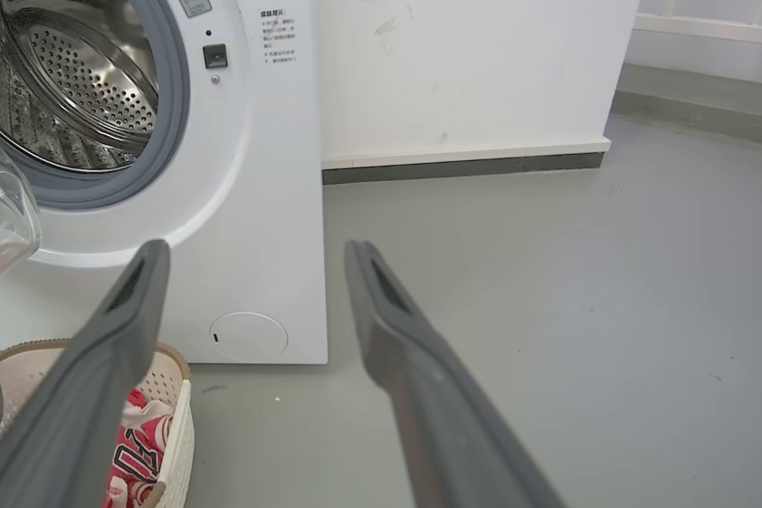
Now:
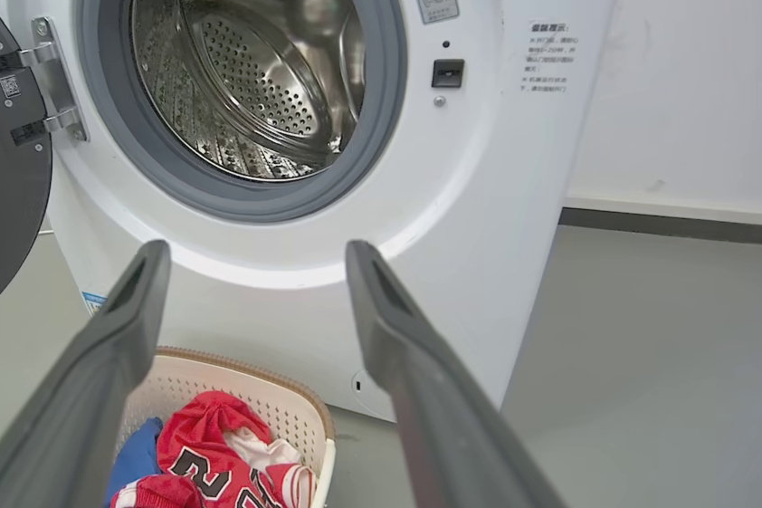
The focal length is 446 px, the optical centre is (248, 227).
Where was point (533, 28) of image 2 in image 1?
[261, 14]
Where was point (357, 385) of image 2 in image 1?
[215, 337]
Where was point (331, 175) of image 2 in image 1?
[147, 156]
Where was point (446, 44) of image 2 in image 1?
[208, 33]
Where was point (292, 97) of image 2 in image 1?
[130, 97]
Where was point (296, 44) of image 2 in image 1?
[122, 48]
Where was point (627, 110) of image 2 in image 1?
[410, 80]
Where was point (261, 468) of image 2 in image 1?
[137, 427]
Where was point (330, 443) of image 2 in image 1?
[187, 390]
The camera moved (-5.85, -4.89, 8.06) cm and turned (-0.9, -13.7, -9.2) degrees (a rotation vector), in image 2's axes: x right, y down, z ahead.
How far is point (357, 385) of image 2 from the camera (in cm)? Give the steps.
Same point in image 1: (215, 337)
Lens distortion: small
Without the rotation = (215, 337) rotated by (0.9, 13.7, 9.2) degrees = (305, 332)
Disparity in y = 332 - 385 = -53 px
Pixels from centre = 332 - 227 = 105 px
Depth = (focal length · move down - pixels from centre · move ahead) / disparity = (446 · (-4.89) - 105 · 8.06) / (-53) = (-2180.94 - 846.3) / (-53) = -3027.24 / (-53) = 57.1 cm
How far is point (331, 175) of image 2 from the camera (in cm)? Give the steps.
Same point in image 1: (147, 156)
Lens distortion: small
Without the rotation = (147, 156) rotated by (0.9, 13.7, 9.2) degrees = (268, 144)
Disparity in x = 268 - 331 = -63 px
Pixels from centre = 268 - 248 = 20 px
Depth = (focal length · move right - pixels from centre · move ahead) / disparity = (446 · (-5.85) - 20 · 8.06) / (-63) = (-2609.1 - 161.2) / (-63) = -2770.3 / (-63) = 44.0 cm
